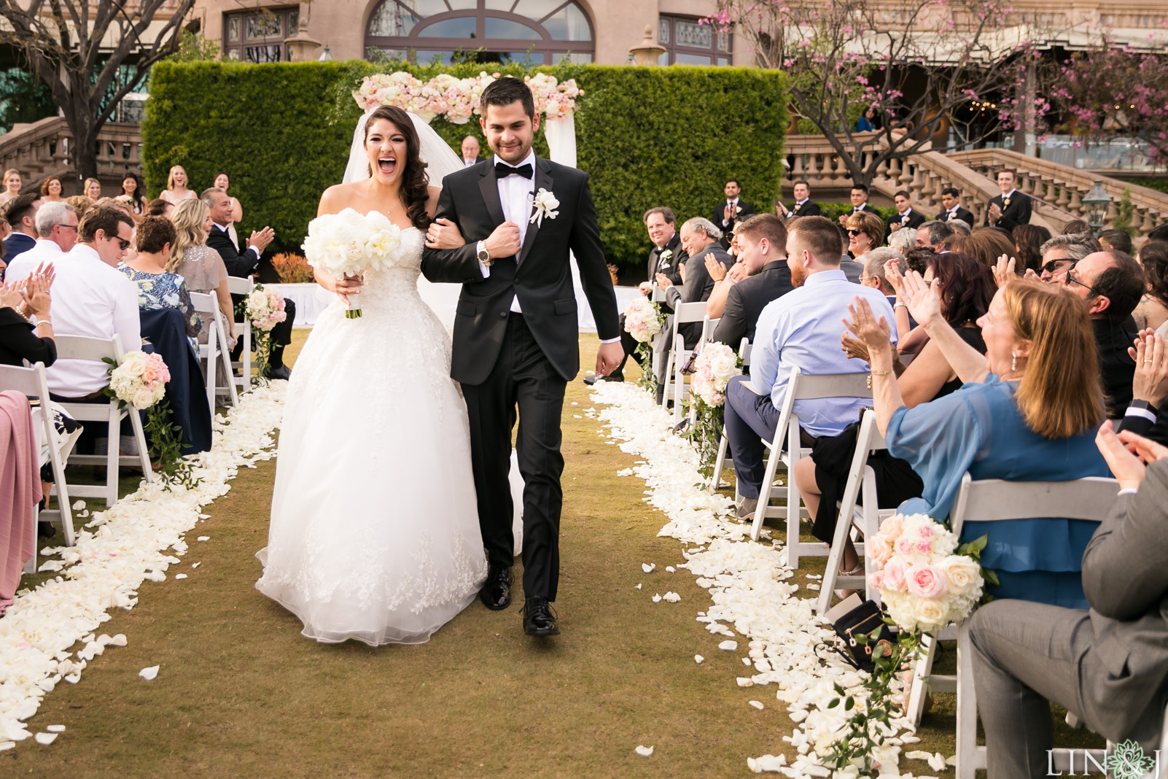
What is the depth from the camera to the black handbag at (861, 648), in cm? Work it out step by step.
Edges: (835, 620), (873, 670)
Actual span across the view: about 25.0 cm
Apparent span = sqrt((873 - 835)^2 + (670 - 620)^2) = 63 px
Focal length: about 1040 px
Depth = focal length * actual span / apparent span = 1040 * 25.0 / 63 = 412.7 cm
